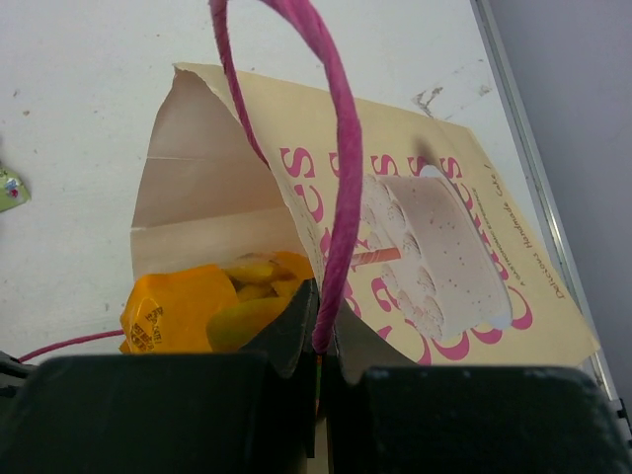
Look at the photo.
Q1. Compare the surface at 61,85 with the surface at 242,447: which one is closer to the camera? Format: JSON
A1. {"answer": "surface at 242,447"}

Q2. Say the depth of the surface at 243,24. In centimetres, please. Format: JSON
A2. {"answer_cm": 45.8}

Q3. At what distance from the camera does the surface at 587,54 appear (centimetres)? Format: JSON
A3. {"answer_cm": 40.5}

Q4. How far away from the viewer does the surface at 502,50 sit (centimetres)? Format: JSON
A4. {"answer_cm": 48.9}

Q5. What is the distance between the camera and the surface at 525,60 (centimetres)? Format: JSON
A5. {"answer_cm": 48.0}

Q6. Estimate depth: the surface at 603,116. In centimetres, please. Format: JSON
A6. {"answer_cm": 39.6}

